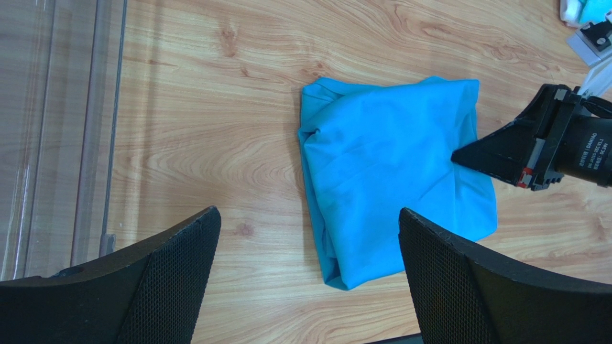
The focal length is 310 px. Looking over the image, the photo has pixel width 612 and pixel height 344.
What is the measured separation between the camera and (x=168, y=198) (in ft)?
0.816

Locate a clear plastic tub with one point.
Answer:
[57, 107]

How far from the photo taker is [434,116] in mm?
340

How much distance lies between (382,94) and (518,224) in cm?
28.7

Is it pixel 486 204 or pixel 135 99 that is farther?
pixel 486 204

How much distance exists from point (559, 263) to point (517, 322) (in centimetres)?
52.7

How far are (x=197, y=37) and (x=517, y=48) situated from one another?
450 mm

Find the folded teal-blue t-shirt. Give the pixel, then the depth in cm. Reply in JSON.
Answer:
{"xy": [388, 165], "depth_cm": 31.6}

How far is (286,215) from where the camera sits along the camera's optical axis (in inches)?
11.37

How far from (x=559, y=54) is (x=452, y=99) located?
0.307m

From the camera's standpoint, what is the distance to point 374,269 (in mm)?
284

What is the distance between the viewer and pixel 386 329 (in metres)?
0.326

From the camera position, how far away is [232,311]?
10.37 inches

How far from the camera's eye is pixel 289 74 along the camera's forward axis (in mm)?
300

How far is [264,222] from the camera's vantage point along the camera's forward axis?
0.280m

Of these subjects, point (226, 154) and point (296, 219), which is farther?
point (296, 219)

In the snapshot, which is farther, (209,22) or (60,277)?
(209,22)

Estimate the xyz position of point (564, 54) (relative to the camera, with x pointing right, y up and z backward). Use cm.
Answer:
(41.8, 19.9, -50.5)

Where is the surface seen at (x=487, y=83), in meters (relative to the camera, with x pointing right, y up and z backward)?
(0.241, 0.124, -0.420)
